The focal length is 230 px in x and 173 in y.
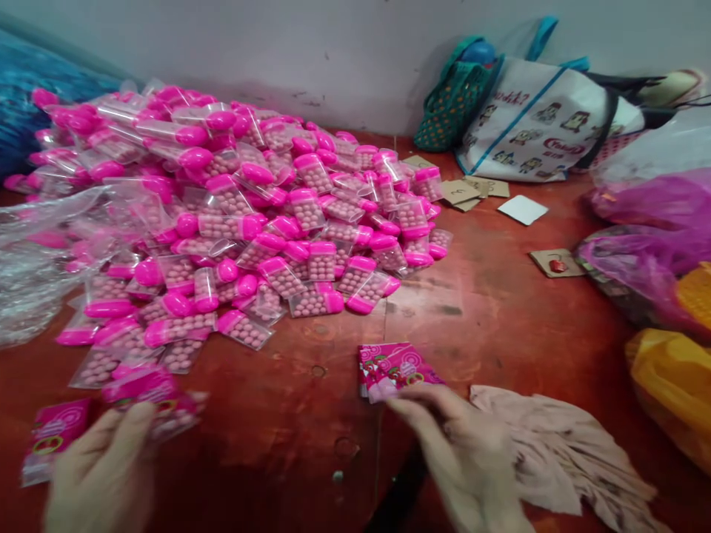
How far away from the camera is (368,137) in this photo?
580mm

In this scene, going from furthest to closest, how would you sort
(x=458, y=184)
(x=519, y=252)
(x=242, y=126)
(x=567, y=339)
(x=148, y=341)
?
(x=458, y=184), (x=519, y=252), (x=567, y=339), (x=242, y=126), (x=148, y=341)

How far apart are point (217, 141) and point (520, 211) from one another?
21.02 inches

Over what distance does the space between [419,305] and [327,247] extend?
0.171m

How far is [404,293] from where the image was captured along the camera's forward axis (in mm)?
350

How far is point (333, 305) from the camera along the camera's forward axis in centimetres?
31.0

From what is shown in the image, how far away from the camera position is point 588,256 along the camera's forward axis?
0.384 metres

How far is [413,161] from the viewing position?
0.528 metres

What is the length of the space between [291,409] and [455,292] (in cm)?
29.3

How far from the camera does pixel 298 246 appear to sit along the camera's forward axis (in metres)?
0.309

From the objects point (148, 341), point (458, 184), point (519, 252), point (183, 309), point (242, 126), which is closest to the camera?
point (148, 341)

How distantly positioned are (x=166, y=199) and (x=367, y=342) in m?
0.346

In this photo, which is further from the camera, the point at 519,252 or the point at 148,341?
the point at 519,252

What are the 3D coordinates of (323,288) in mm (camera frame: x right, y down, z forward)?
(-45, 41, 322)

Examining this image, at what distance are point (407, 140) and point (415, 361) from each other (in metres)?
0.636

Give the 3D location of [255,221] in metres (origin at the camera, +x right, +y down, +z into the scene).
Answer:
(-0.122, -0.073, 0.276)

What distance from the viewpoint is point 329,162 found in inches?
12.93

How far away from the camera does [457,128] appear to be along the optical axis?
510mm

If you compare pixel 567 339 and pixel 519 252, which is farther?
pixel 519 252

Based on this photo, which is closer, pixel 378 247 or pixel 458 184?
pixel 378 247

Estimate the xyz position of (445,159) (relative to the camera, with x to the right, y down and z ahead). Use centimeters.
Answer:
(20.9, -33.3, 55.2)

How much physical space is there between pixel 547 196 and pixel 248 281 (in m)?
0.639

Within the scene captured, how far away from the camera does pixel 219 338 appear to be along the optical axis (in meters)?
0.282
